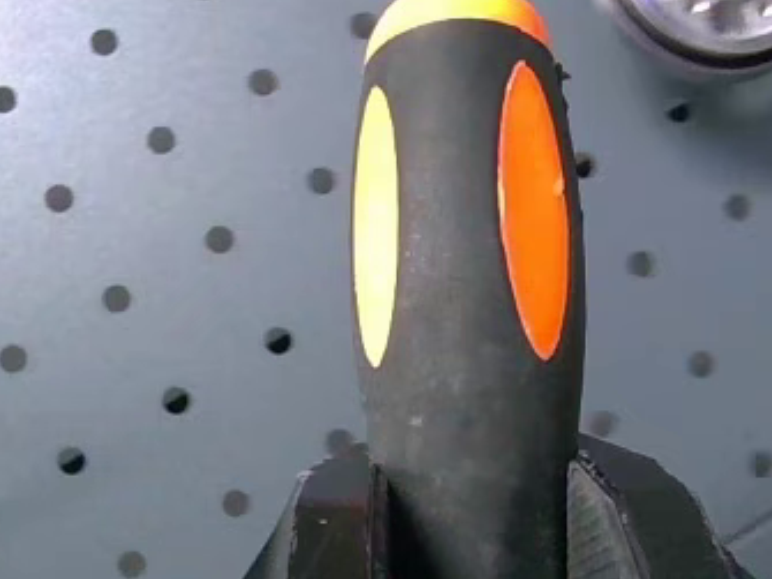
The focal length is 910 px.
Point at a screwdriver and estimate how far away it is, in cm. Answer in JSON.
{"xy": [466, 211], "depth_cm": 9.0}
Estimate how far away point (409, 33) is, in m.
0.095
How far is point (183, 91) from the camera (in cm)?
22.6
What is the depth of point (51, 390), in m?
0.223
